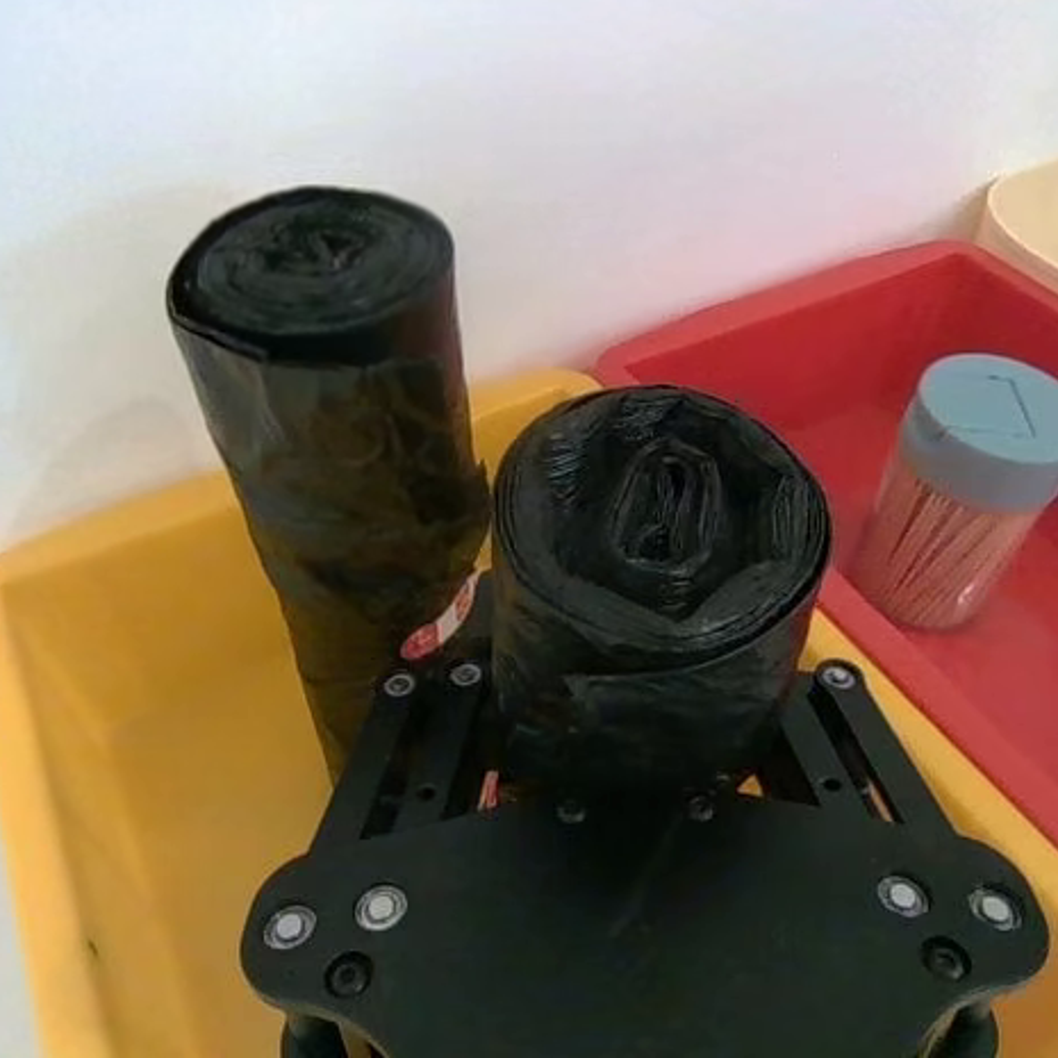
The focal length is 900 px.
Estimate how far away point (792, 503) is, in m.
0.127
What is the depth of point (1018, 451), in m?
0.261
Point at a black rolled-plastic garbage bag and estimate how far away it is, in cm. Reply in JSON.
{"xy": [663, 533], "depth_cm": 12.8}
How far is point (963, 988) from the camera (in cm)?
9.8
